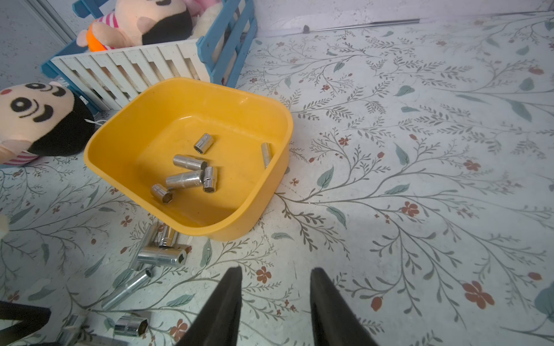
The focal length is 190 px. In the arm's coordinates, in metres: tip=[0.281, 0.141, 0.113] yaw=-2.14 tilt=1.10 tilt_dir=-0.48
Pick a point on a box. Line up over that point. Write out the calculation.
Box: at (192, 98)
Going straight down, the gripper lands at: (293, 298)
Gap right in the image ≈ -0.144 m
Gap up in the image ≈ 0.249 m
Image right, in the arm's axes = (cos(yaw), sin(yaw)) = (cos(-2.14), sin(-2.14)) = (-0.539, -0.842)
Image up, in the arm's axes = (-sin(yaw), cos(yaw)) = (0.842, -0.539)
Move = gap right × image right + gap up × image up = -0.144 × (-0.539, -0.842) + 0.249 × (0.842, -0.539) = (0.287, -0.013) m
Goal = tip + move = (0.281, 0.141) + (0.287, -0.013) = (0.568, 0.128) m
Length of the move = √(0.287² + (-0.013)²) = 0.287 m
Lined up before moving (within 0.02 m)? 0.287 ≥ 0.02, so no
